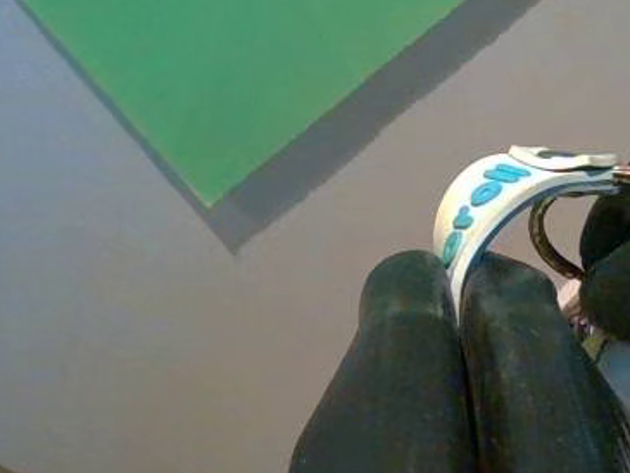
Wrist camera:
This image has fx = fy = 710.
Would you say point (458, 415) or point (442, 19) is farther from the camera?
Point (442, 19)
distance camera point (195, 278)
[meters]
Approximately 0.599 metres
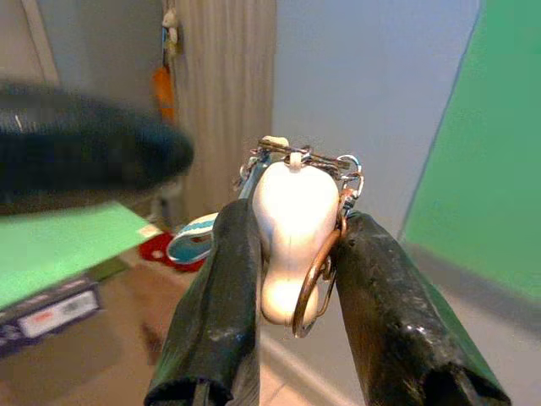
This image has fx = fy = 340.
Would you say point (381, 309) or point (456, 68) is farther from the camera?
Point (456, 68)
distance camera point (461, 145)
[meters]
Approximately 0.403 metres
